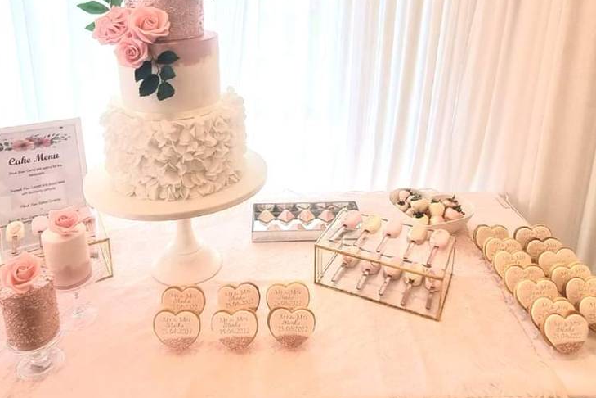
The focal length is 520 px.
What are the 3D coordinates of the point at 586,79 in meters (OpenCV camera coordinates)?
(0.76, -0.32, 1.41)

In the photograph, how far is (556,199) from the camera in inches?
60.9

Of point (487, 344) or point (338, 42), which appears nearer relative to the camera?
point (487, 344)

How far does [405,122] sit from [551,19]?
19.8 inches

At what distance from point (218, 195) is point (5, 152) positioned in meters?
0.52

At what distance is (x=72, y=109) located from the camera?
1.72m

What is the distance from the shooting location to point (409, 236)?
1.23 m

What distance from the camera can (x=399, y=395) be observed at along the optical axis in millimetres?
900

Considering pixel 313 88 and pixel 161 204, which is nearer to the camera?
pixel 161 204

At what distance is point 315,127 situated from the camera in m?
1.77

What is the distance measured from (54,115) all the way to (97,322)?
96 cm

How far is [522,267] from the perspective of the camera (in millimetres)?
1157

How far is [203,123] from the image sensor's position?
1004 mm

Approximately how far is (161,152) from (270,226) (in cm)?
46

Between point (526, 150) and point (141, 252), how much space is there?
3.74ft

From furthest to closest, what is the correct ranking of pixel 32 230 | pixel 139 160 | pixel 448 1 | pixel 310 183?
pixel 310 183, pixel 448 1, pixel 32 230, pixel 139 160

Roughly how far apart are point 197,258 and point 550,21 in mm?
1106

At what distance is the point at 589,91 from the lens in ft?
4.70

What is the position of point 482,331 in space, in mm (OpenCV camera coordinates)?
(360, 257, 1050)

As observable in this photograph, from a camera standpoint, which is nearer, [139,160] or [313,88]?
[139,160]

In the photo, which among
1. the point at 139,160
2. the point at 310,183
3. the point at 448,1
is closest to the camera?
the point at 139,160

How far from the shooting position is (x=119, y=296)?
1.13m

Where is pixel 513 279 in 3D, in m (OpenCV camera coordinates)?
(0.45, 0.17, 1.14)
